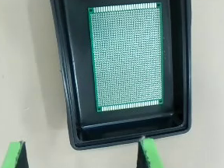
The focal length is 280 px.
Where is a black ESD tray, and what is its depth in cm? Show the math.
Pixel: (65, 71)
Edges: (60, 61), (191, 44)
Size in pixels = √((191 - 60)² + (61 - 44)²) = 132 px
Physical size ≈ 13.4 cm
Distance from the camera = focal length · physical size / size in pixels = 280 · 13.4 / 132 = 28.4 cm
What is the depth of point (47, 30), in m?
0.294
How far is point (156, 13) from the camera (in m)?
0.290
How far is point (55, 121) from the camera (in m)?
0.327
